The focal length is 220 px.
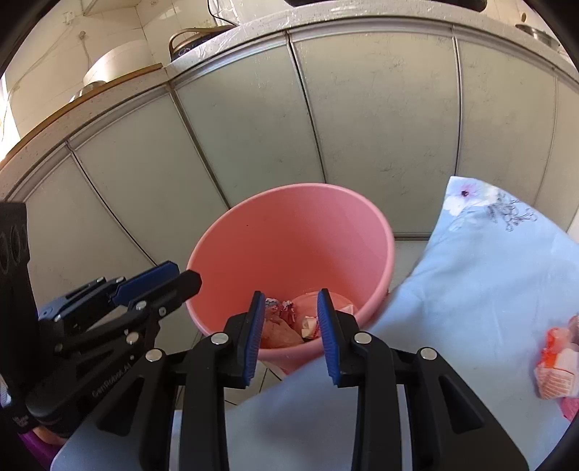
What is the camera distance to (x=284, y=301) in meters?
0.402

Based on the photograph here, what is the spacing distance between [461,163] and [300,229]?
0.512 m

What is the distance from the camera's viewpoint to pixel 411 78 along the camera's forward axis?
35.2cm

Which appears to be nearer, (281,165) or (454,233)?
(454,233)

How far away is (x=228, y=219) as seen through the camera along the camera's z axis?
28.9 centimetres

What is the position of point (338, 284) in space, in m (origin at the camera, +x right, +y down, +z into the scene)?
(0.084, 0.080, 0.382)

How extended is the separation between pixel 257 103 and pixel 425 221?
622mm

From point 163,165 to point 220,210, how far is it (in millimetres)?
286

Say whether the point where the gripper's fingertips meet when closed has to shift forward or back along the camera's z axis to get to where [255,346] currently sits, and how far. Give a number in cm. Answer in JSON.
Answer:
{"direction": "back", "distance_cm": 4.6}

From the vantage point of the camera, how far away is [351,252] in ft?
1.005

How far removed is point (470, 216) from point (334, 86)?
0.422m

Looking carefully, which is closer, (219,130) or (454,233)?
(454,233)

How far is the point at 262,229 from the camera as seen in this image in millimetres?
322

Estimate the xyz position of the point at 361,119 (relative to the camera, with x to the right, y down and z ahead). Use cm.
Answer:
(17.3, -29.3, 47.1)

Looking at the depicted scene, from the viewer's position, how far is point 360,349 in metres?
0.073

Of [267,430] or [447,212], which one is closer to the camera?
[267,430]

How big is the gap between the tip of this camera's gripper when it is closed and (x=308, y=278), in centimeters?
27.3

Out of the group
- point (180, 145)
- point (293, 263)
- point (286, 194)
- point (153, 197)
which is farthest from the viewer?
point (180, 145)

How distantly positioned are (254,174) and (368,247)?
51.7 cm

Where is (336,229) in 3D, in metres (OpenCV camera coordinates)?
(0.062, -0.013, 0.302)

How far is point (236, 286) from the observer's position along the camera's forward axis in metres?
0.301

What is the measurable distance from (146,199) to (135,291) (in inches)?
17.79

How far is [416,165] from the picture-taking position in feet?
1.679

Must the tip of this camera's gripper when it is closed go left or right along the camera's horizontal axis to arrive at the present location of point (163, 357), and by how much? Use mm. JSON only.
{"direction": "left", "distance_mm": 46}

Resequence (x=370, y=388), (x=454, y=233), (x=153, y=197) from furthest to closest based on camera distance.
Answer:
(x=153, y=197) > (x=454, y=233) > (x=370, y=388)

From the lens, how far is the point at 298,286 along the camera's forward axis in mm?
409

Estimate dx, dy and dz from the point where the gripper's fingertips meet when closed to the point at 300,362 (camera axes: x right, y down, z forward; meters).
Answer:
(0.007, 0.060, 0.026)
